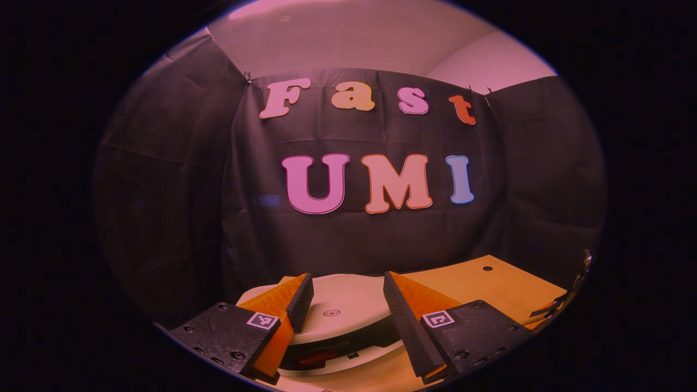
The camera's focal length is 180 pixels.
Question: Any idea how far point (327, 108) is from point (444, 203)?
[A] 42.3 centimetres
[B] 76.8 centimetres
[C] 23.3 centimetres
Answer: [B]

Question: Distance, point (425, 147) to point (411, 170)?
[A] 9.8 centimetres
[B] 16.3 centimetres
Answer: [B]

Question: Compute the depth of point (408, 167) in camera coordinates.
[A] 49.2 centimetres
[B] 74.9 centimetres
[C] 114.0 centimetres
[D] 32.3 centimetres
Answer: [B]

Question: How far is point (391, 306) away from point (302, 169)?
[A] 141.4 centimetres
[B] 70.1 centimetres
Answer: [B]

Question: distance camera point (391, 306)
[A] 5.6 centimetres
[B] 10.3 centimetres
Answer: [B]

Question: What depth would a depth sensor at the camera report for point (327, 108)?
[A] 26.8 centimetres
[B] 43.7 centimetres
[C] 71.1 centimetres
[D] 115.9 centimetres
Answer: [C]

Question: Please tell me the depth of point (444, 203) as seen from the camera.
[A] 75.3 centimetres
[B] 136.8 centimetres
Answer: [A]

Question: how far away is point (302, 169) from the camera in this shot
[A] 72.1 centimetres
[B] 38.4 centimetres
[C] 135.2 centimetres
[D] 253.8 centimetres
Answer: [A]

